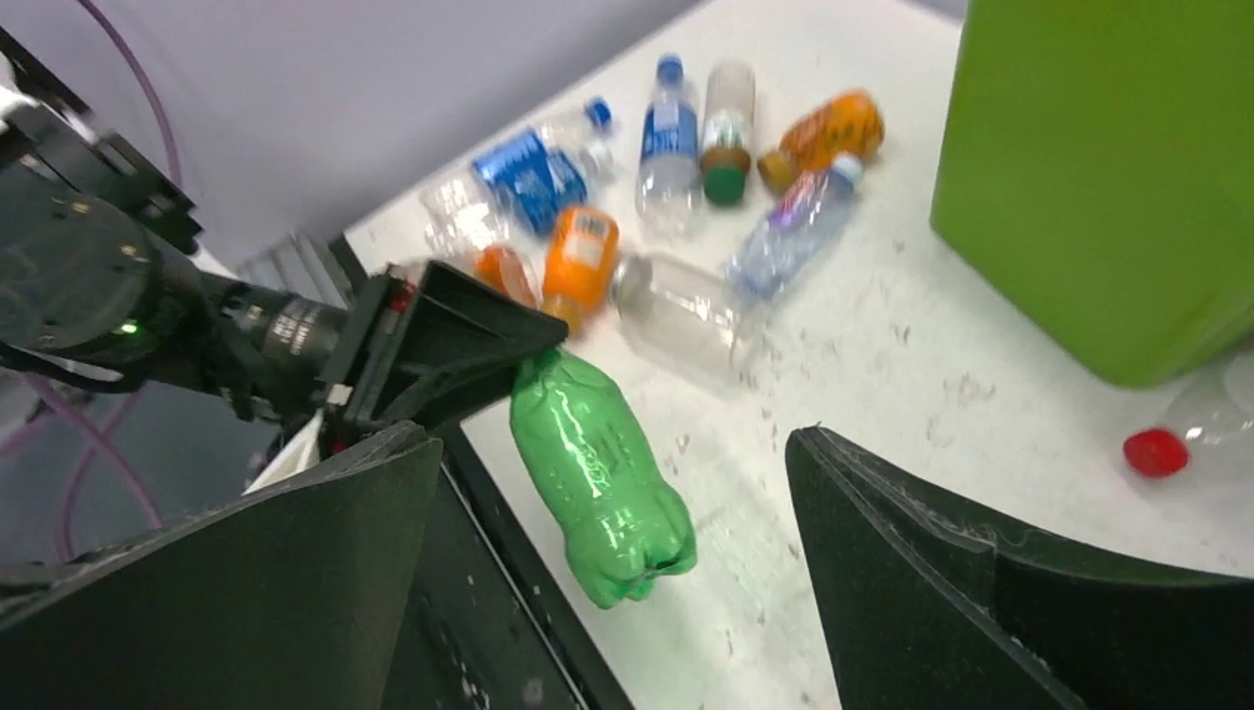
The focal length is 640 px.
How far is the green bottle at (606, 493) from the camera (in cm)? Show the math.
Physical size ≈ 12.8 cm
Edges: (538, 357), (652, 585)
Size in the image = √((652 - 538)² + (585 - 357)²) = 255 px
Depth = focal length · physical size / size in the image = 640 · 12.8 / 255 = 32.1 cm
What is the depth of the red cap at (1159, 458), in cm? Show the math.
Physical size ≈ 3.0 cm
Edges: (1145, 431), (1167, 474)
Size in the image = √((1167 - 1145)² + (474 - 431)²) = 48 px
Depth = focal length · physical size / size in the image = 640 · 3.0 / 48 = 40.0 cm
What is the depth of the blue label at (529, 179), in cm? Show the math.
Physical size ≈ 8.1 cm
Edges: (503, 204), (561, 151)
Size in the image = √((561 - 503)² + (204 - 151)²) = 79 px
Depth = focal length · physical size / size in the image = 640 · 8.1 / 79 = 65.6 cm
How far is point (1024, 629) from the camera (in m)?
0.06
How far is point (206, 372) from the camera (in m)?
0.29
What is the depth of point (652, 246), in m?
0.65
